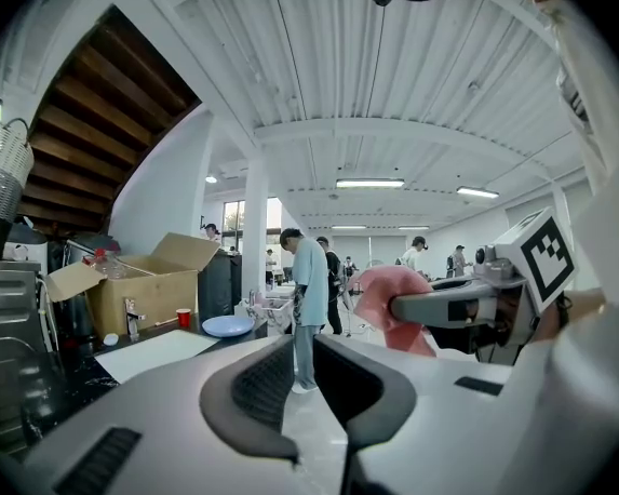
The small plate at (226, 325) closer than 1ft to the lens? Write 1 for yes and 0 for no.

0

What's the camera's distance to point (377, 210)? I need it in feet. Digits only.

14.3

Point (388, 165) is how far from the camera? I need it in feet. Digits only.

8.6

